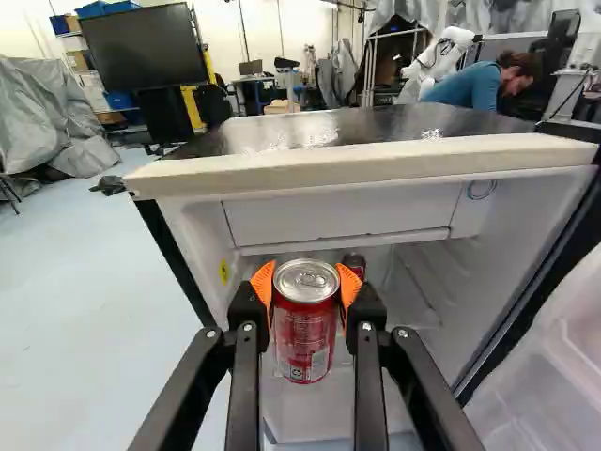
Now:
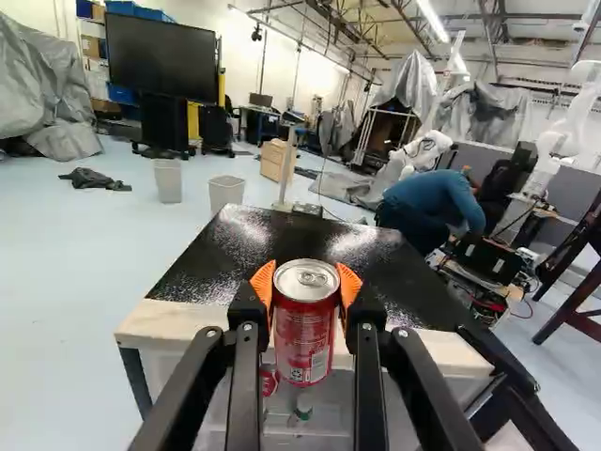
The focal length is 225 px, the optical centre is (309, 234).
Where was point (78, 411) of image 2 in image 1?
[157, 366]
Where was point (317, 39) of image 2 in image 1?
out of view
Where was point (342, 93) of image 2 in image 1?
[334, 33]
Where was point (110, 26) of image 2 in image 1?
[87, 34]
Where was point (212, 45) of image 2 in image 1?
[187, 19]
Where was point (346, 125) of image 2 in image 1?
[346, 68]
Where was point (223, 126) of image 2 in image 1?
[222, 104]
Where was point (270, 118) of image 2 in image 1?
[266, 85]
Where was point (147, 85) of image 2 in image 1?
[139, 81]
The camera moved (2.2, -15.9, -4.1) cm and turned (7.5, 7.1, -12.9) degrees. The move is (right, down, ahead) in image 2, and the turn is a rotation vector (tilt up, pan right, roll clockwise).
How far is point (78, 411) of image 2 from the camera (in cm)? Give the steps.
Match in image 1: (157, 366)
Lens distortion: too large to triangulate
Depth ≈ 70.9 cm
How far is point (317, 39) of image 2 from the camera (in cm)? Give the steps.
Match in image 1: out of view, so can't triangulate
Depth ≈ 707.1 cm
